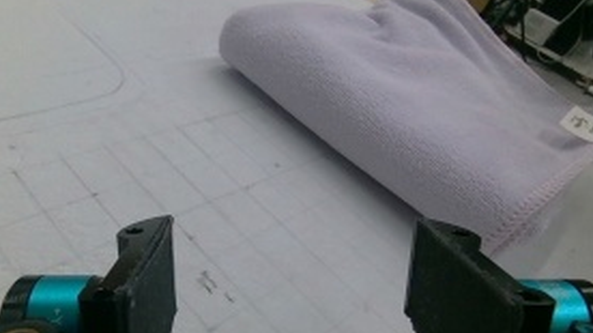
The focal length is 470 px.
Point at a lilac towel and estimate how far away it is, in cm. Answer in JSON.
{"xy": [396, 76], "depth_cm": 24.7}
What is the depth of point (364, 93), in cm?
22.1
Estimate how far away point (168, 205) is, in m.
0.184
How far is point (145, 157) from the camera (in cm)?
20.0
